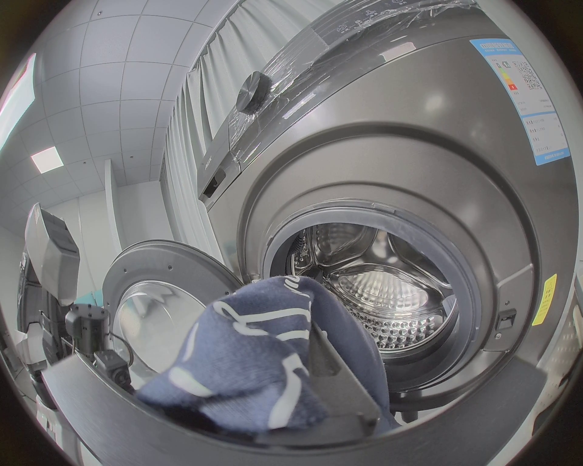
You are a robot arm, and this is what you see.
Prompt: Could you estimate how far the point at (429, 204) is from the camera?
Response: 104 millimetres

Prompt: How far is the point at (429, 204) from the point at (159, 275)?
Response: 434 millimetres

Prompt: Work out how far the point at (346, 119) is from the point at (175, 173).
Response: 2383 millimetres

